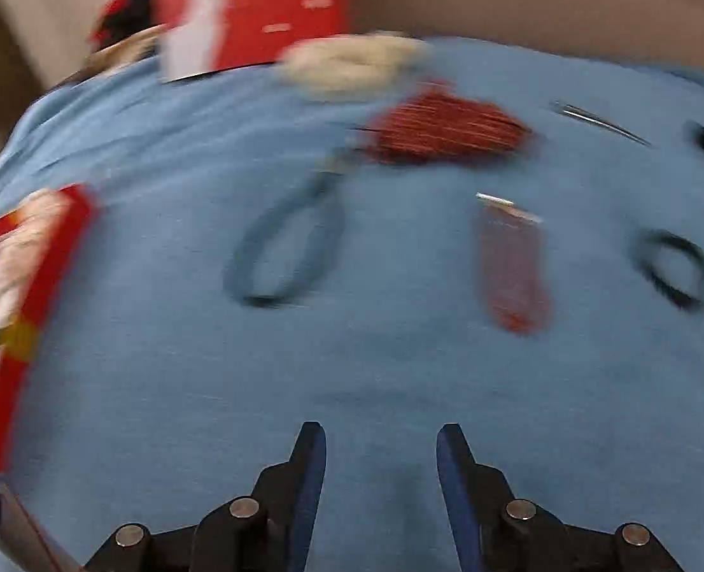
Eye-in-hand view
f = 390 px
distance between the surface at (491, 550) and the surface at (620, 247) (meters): 0.187
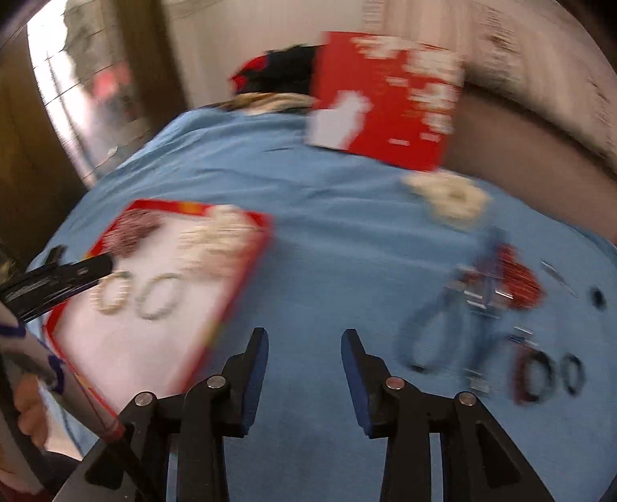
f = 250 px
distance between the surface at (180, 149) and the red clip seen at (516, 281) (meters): 0.665
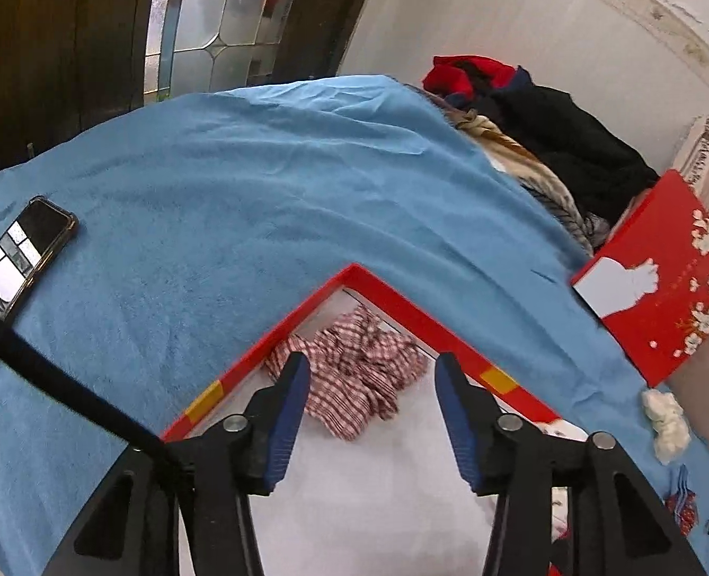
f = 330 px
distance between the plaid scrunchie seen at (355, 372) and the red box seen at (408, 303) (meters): 0.070
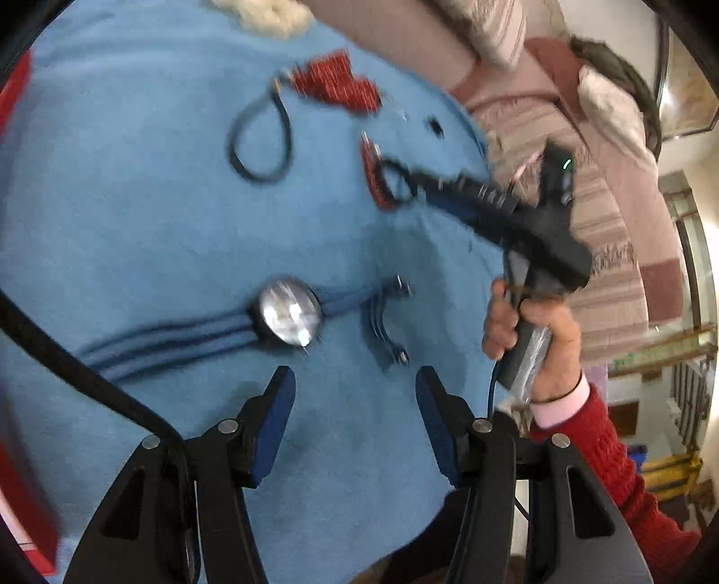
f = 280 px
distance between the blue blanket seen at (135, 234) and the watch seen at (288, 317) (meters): 0.089
